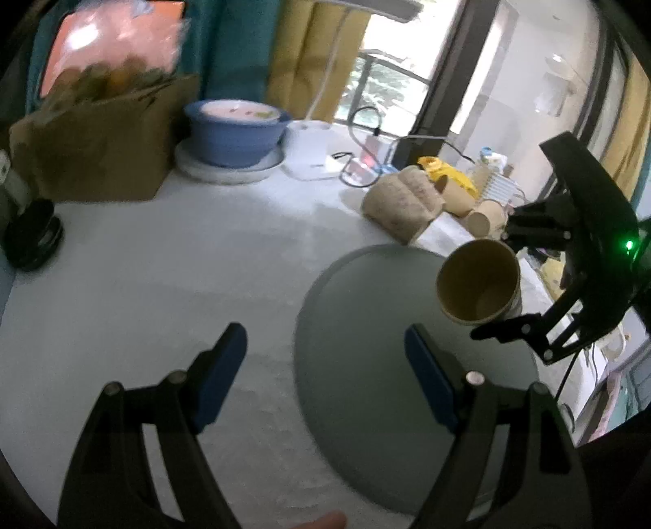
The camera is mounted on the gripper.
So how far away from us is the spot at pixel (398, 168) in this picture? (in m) Approximately 0.471 m.
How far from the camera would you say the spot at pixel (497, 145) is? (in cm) Approximately 164.6 cm.
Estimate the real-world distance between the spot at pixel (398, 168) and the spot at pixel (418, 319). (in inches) Approximately 13.8 in.
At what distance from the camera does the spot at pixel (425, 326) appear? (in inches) Approximately 9.1 in.
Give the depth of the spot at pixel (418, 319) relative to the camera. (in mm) Approximately 237 mm.
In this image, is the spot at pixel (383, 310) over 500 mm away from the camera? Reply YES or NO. NO.
